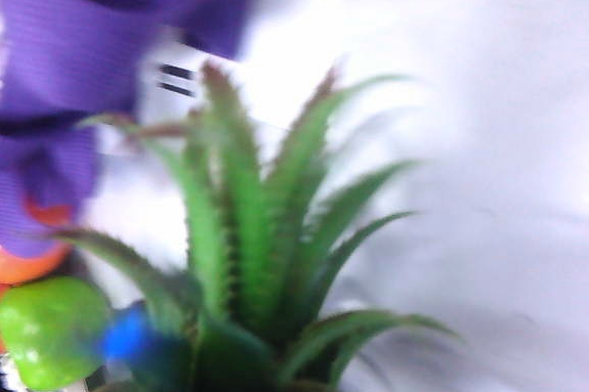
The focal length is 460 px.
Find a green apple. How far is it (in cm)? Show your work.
Pixel: (47, 333)
Edges: (37, 282), (81, 379)
Span in the image = √((81 - 37)² + (379 - 282)²) = 107 px
Physical span ≈ 7.5 cm
Depth = focal length · physical span / span in the image = 460 · 7.5 / 107 = 32.2 cm
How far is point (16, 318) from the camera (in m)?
0.299
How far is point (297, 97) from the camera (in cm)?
13.2
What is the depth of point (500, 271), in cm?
10.3
